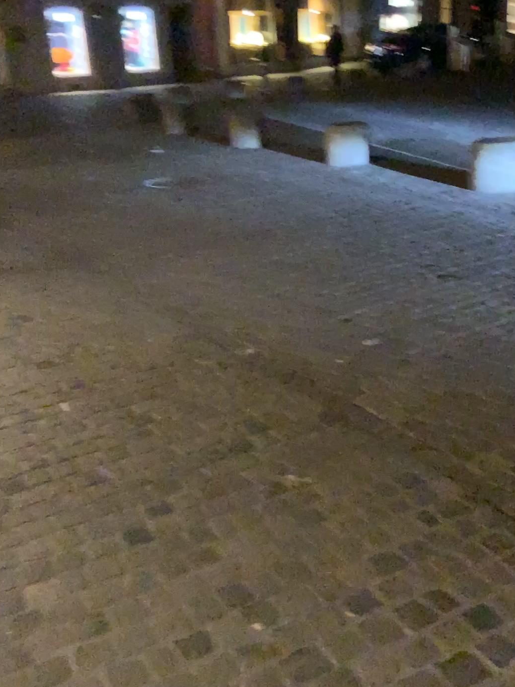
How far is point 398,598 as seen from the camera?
207 centimetres

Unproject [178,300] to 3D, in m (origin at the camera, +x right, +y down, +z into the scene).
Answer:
(-0.45, -0.24, 4.54)

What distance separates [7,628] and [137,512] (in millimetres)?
572

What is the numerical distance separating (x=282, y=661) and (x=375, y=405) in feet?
4.68

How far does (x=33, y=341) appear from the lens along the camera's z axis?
4028 millimetres

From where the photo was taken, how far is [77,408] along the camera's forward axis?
10.7 feet

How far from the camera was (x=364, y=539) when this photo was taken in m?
2.34

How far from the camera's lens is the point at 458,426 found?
293 centimetres

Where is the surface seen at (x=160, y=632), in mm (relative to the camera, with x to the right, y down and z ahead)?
(-247, 730, 2009)

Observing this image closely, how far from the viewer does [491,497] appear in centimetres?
249

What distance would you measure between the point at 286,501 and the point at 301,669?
734 mm

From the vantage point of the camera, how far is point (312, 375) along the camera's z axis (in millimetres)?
3472

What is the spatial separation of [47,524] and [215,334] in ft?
5.58

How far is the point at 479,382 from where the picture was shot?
3.25 metres

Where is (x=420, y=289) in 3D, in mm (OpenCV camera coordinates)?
(917, -304, 4417)

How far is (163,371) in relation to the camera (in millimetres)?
3601
